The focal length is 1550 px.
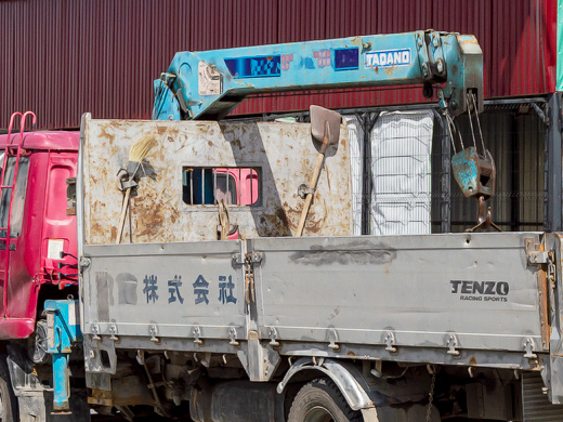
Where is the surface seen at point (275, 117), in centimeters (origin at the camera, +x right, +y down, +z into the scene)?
(-9, -143, 2386)

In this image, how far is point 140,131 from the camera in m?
12.9

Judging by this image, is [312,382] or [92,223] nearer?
[312,382]

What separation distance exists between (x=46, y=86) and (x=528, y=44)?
1152cm

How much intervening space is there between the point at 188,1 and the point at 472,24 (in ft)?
20.2

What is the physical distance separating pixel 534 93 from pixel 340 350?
1026 centimetres

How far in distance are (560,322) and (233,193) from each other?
5.29 m

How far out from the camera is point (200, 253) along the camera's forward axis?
11131mm

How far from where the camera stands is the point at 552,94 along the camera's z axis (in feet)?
63.4

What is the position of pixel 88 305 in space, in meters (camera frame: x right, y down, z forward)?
(-1.52, 0.75, 12.44)

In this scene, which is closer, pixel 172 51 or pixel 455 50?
pixel 455 50

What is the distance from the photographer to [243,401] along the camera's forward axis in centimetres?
1151

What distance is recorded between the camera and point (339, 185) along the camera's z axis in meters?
13.8

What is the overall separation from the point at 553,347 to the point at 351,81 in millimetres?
4317

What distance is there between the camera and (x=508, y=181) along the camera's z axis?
2356cm

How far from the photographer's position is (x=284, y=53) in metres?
13.0

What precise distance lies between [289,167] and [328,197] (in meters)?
0.46

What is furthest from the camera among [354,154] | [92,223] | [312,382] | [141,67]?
[141,67]

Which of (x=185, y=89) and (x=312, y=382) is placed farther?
(x=185, y=89)

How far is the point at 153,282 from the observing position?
1163 cm

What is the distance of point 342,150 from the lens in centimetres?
1387

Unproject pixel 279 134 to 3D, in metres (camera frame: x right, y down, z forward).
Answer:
(-0.01, -0.67, 13.57)

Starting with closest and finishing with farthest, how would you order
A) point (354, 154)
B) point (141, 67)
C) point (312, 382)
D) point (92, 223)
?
1. point (312, 382)
2. point (92, 223)
3. point (354, 154)
4. point (141, 67)
